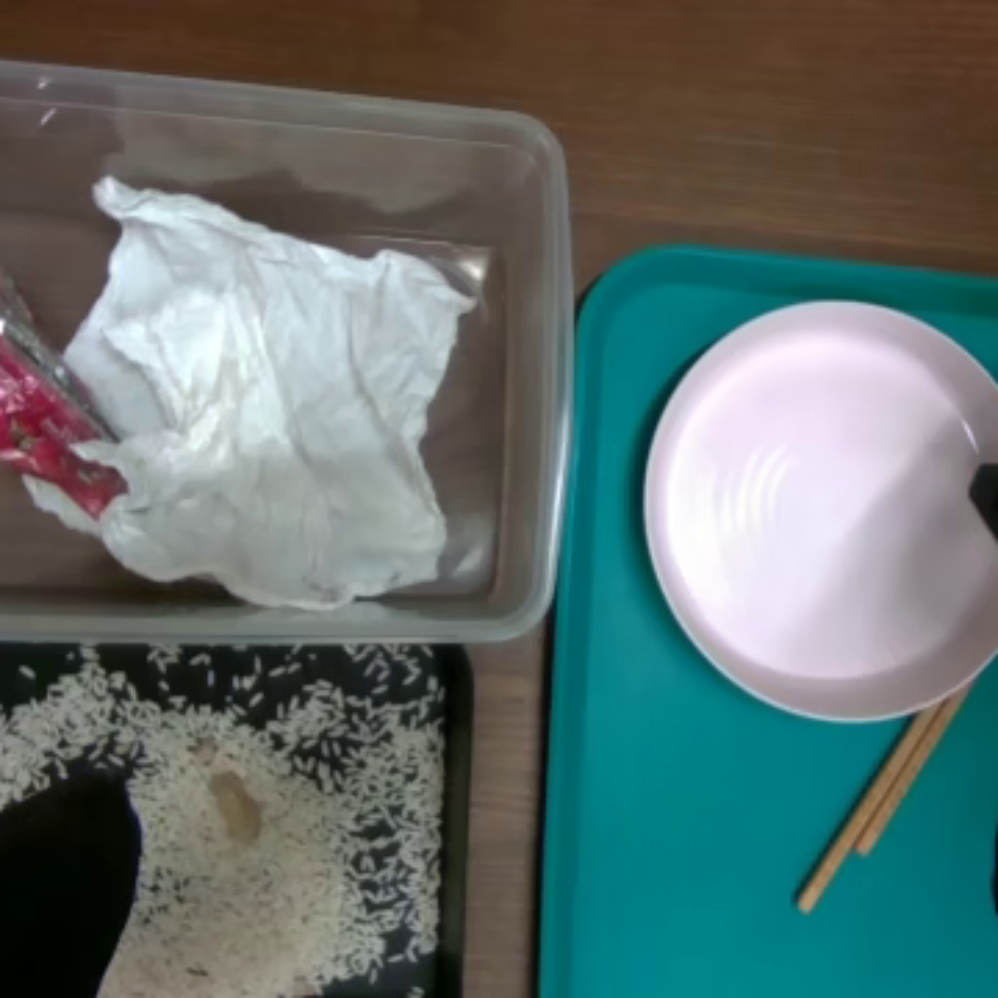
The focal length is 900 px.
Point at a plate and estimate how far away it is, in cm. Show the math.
Position in the image: (830, 566)
Edge pixels: (827, 719), (843, 303)
Size in pixels = sqrt((843 - 827)^2 + (719 - 303)^2) = 416 px
Real size: about 18.7 cm
Depth = focal length * real size / size in pixels = 900 * 18.7 / 416 = 40.5 cm
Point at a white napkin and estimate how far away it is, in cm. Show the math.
Position in the image: (256, 356)
Edge pixels: (68, 363), (416, 445)
Size in pixels = sqrt((416 - 68)^2 + (445 - 363)^2) = 358 px
Real size: about 14.6 cm
Depth = focal length * real size / size in pixels = 900 * 14.6 / 358 = 36.7 cm
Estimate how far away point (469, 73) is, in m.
0.421
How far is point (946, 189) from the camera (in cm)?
45.2
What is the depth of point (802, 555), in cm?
41.4
